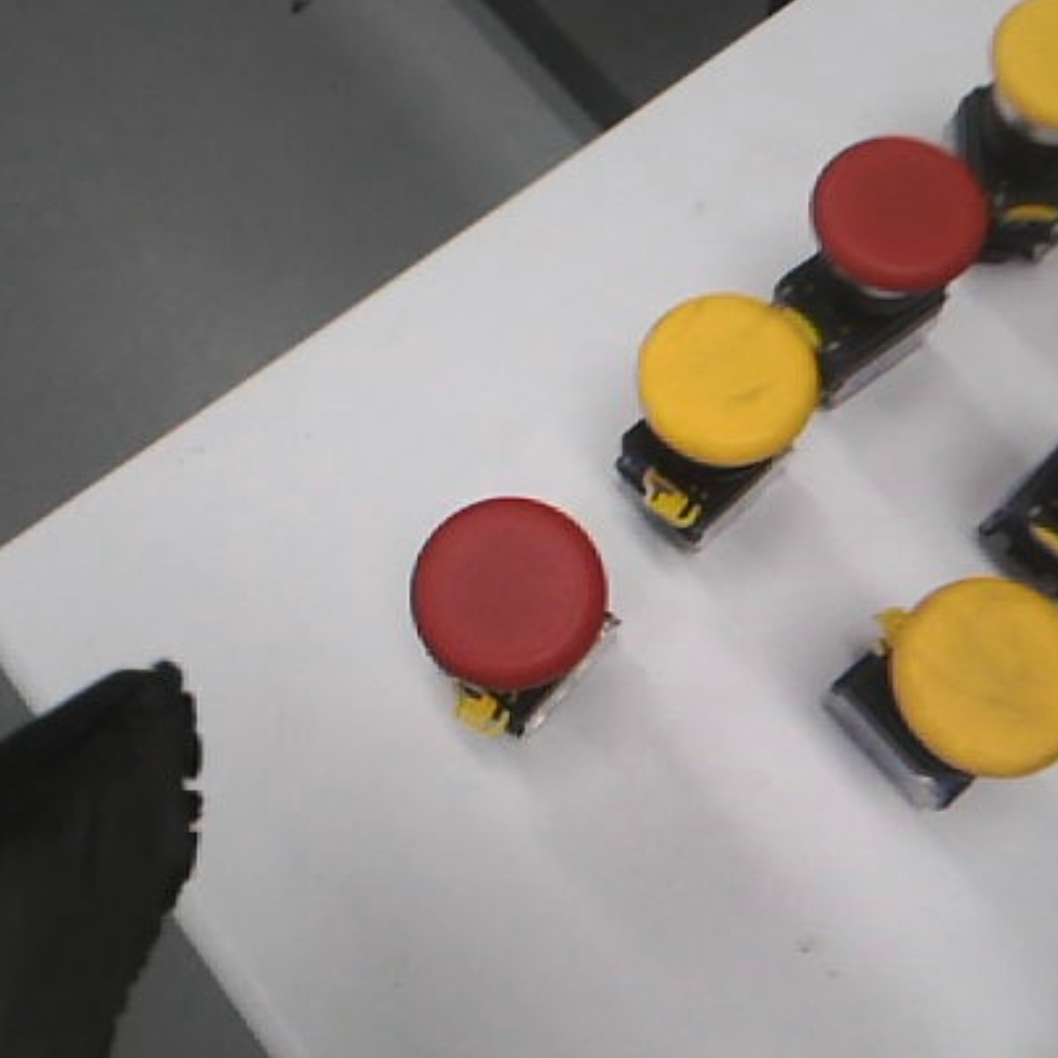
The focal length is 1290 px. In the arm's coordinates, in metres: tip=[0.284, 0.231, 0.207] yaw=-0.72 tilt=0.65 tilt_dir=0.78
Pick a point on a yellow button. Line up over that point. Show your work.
Yellow button: pixel (993, 676)
Spot straight below the gripper: (569, 838)
Gap right in the image ≈ 0.077 m
Gap up in the image ≈ 0.032 m
Image right, in the arm's axes = (cos(yaw), sin(yaw)) = (cos(-0.72), sin(-0.72)) = (0.752, -0.659)
Image up, in the arm's axes = (-sin(yaw), cos(yaw)) = (0.659, 0.752)
Move = gap right × image right + gap up × image up = 0.077 × (0.752, -0.659) + 0.032 × (0.659, 0.752) = (0.079, -0.027) m
Goal = tip + move = (0.284, 0.231) + (0.079, -0.027) = (0.363, 0.204) m
Distance to move = √(0.079² + (-0.027)²) = 0.083 m
Lined up to begin with (within 0.02 m)? 0.083 ≥ 0.02, so no
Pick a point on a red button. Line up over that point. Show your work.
Red button: pixel (899, 213)
Spot straight below the gripper: (569, 838)
Gap right in the image ≈ 0.063 m
Gap up in the image ≈ 0.131 m
Image right, in the arm's axes = (cos(yaw), sin(yaw)) = (cos(-0.72), sin(-0.72)) = (0.752, -0.659)
Image up, in the arm's axes = (-sin(yaw), cos(yaw)) = (0.659, 0.752)
Move = gap right × image right + gap up × image up = 0.063 × (0.752, -0.659) + 0.131 × (0.659, 0.752) = (0.134, 0.057) m
Goal = tip + move = (0.284, 0.231) + (0.134, 0.057) = (0.418, 0.288) m
Distance to move = √(0.134² + 0.057²) = 0.146 m
Lined up to begin with (within 0.02 m)? 0.146 ≥ 0.02, so no
